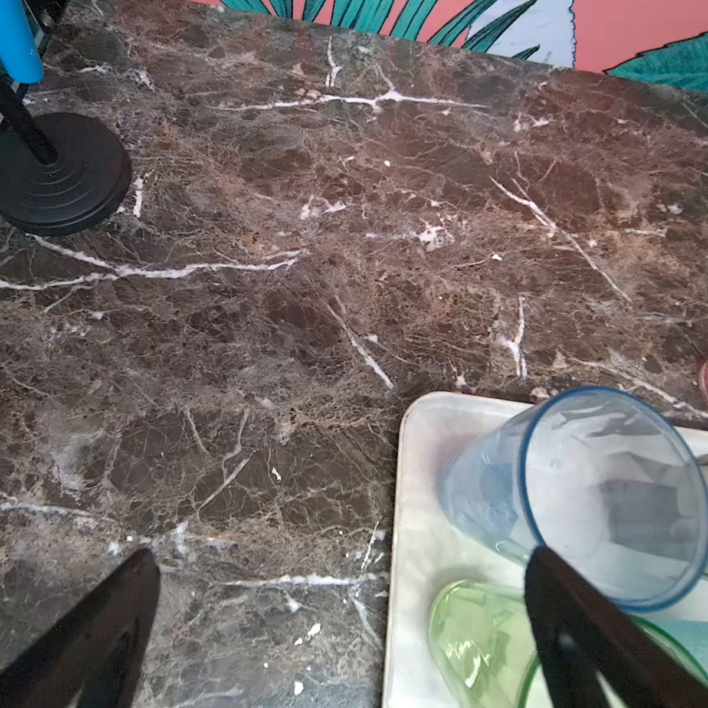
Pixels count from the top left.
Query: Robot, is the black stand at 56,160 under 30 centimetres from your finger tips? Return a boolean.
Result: false
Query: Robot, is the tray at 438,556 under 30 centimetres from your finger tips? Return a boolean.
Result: true
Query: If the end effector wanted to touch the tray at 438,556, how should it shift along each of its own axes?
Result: right 6.9 centimetres, then down 16.2 centimetres, then forward 12.3 centimetres
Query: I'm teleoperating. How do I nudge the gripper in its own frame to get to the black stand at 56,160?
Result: left 23.5 centimetres, then up 6.5 centimetres, then forward 29.7 centimetres
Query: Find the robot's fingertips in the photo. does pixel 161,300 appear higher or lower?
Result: higher
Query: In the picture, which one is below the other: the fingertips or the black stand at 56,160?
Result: the fingertips
